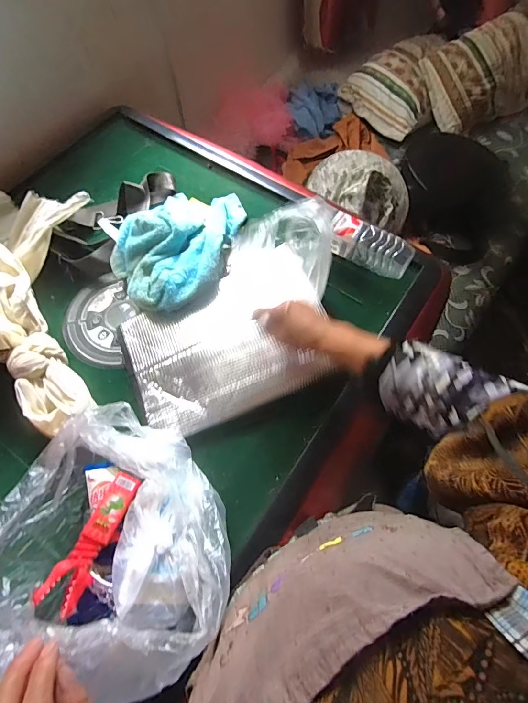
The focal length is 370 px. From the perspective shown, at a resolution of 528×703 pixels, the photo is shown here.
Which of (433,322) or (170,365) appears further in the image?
(433,322)

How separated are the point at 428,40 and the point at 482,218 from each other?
0.668 m

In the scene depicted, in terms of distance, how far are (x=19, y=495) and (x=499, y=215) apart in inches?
59.59

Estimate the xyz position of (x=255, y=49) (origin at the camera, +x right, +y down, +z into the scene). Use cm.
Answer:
(-2.9, -104.1, 127.8)

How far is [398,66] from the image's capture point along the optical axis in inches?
50.11

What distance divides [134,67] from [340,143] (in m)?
0.692

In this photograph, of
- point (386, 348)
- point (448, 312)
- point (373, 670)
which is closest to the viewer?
point (373, 670)

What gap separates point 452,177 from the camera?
1.378 metres

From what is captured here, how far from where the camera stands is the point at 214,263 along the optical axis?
2.033 ft

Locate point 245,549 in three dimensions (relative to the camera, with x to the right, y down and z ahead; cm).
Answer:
(-2.5, 26.4, 49.3)

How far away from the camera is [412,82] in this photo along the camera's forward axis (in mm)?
1274

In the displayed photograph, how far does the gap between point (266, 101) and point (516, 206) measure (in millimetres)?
943

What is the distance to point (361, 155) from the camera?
1087 millimetres

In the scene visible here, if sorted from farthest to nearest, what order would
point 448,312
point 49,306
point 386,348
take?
point 448,312 → point 49,306 → point 386,348

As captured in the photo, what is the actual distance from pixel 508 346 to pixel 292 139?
109.7 cm

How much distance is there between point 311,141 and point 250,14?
1.493ft

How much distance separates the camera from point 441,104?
4.396 feet

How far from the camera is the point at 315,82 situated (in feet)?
4.447

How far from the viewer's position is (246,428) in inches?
22.07

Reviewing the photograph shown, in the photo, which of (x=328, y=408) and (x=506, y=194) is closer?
(x=328, y=408)

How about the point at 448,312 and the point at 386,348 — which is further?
the point at 448,312

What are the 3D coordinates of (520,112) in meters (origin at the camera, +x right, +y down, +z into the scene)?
(0.992, -0.923, 1.435)

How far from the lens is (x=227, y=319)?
608 mm
